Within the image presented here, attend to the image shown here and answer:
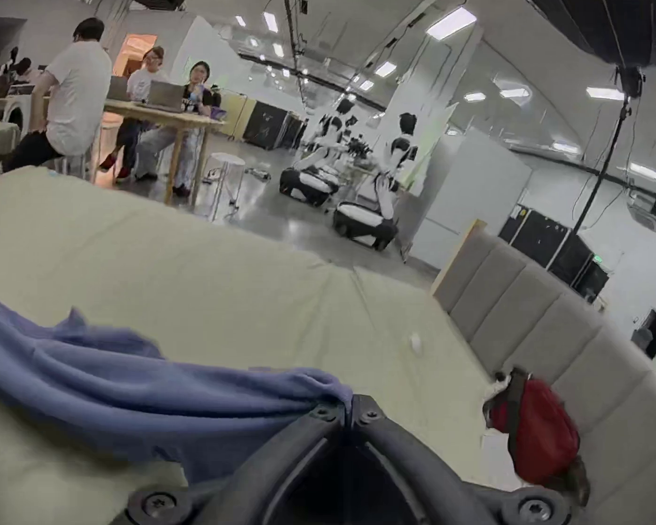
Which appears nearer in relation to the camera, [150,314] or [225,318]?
[150,314]

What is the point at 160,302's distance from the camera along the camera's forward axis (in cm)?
46.4

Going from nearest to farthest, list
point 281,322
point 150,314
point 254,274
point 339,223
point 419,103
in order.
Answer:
point 150,314 → point 281,322 → point 254,274 → point 339,223 → point 419,103

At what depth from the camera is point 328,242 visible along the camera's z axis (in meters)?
2.594

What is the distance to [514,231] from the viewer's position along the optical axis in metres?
3.652

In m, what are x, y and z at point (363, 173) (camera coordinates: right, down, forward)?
(0.467, -1.235, 3.563)

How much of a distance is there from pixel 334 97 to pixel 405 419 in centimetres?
804.3

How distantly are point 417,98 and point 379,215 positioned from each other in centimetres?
372.0

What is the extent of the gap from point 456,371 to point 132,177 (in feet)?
9.662

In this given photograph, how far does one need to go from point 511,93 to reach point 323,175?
5977 millimetres

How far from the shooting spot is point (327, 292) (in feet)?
2.490

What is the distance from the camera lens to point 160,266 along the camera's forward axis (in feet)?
1.842

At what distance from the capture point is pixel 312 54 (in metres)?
6.359

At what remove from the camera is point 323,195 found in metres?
3.517

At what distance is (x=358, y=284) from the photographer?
0.880 metres

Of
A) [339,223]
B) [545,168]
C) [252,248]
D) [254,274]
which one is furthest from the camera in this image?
[545,168]

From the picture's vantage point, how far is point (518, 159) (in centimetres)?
243.3

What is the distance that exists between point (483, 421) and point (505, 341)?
0.875 ft

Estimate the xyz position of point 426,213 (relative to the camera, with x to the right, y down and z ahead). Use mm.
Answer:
(1095, -562, 2840)

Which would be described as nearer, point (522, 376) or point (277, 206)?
point (522, 376)

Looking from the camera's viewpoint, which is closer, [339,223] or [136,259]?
[136,259]

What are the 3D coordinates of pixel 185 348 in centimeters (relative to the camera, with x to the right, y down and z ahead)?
(-24.7, 14.1, 40.4)

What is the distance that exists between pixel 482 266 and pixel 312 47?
8.344m
